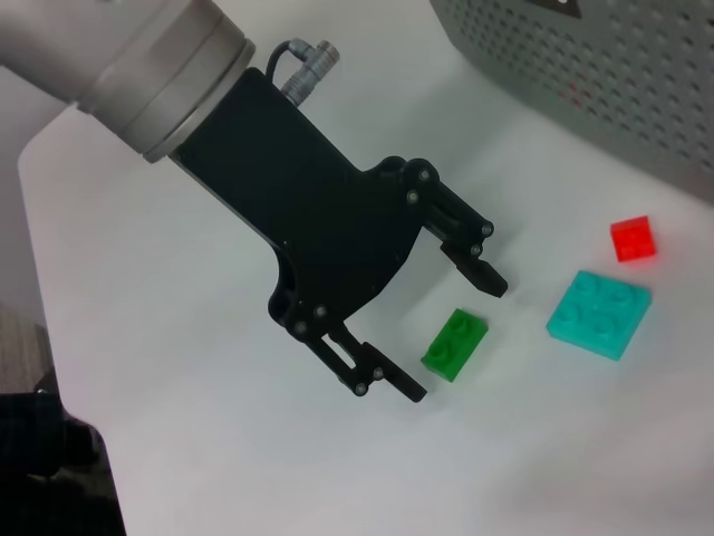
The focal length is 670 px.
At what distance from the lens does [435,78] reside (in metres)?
0.43

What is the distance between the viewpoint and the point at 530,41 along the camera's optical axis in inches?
12.05

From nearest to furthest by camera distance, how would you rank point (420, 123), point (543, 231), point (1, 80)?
point (543, 231), point (420, 123), point (1, 80)

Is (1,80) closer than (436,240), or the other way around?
(436,240)

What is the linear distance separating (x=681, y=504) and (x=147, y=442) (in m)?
0.28

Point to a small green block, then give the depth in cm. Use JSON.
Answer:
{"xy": [455, 341], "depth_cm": 31.1}

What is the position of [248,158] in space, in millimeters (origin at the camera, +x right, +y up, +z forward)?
(-40, 39, 233)

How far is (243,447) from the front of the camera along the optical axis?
0.35m

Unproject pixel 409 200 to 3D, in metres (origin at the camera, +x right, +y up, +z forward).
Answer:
(0.018, 0.027, 0.262)

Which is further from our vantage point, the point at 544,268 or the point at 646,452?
the point at 544,268

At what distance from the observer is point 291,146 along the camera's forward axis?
0.24m

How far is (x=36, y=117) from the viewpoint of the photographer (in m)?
0.72

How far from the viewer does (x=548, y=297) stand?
31.0 centimetres

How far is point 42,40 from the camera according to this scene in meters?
0.20

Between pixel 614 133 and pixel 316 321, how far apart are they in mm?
158

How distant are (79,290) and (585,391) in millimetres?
382

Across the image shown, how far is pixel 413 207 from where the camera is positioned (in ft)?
0.86
